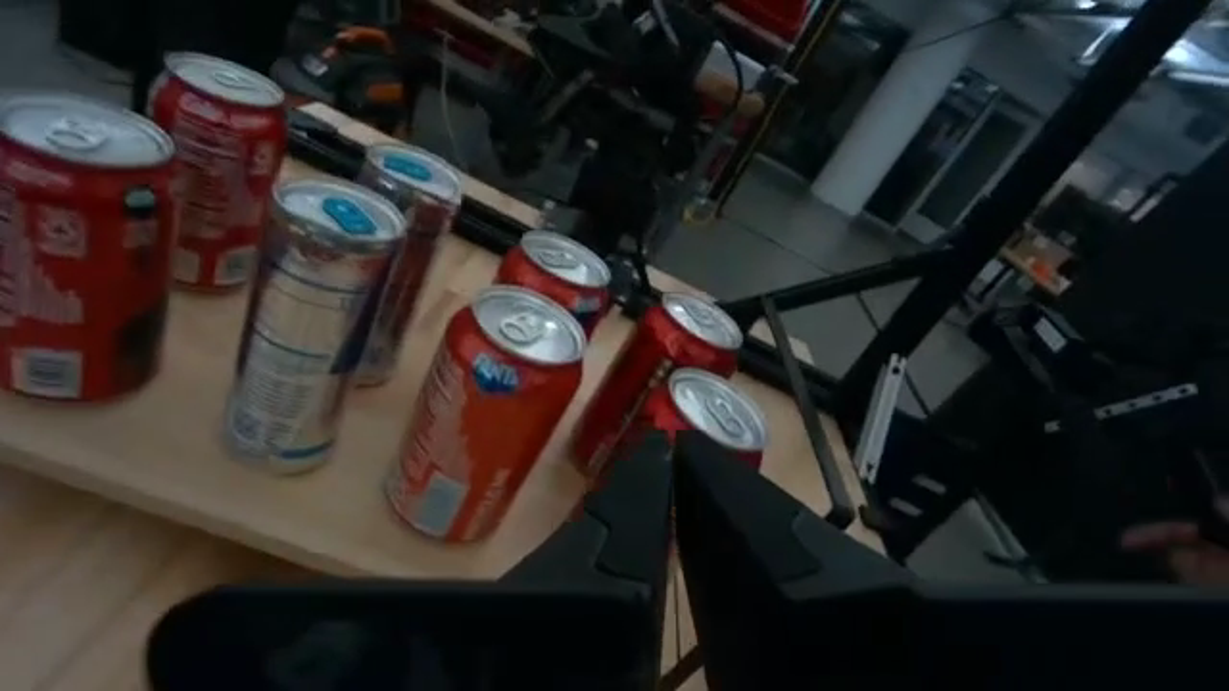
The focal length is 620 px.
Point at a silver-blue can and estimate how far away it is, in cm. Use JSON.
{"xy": [335, 233], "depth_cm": 24.2}
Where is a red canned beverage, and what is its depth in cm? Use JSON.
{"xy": [87, 204], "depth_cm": 22.9}
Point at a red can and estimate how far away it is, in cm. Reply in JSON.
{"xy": [216, 102], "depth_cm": 31.8}
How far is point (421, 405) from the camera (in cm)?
28.4
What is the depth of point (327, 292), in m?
0.25
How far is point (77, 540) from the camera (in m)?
0.28
